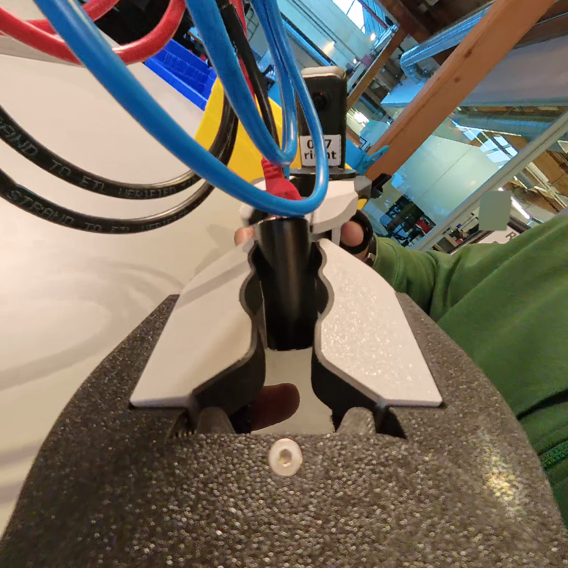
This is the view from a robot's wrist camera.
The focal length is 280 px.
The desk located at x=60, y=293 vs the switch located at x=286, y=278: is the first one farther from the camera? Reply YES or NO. YES.
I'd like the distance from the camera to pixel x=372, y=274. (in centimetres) 10.2 cm.
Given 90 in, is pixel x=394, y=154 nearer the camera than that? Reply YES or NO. YES.
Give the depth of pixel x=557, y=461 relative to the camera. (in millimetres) 198 mm.
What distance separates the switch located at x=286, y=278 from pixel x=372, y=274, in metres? 0.032 m.
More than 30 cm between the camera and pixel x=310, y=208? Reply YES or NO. NO.
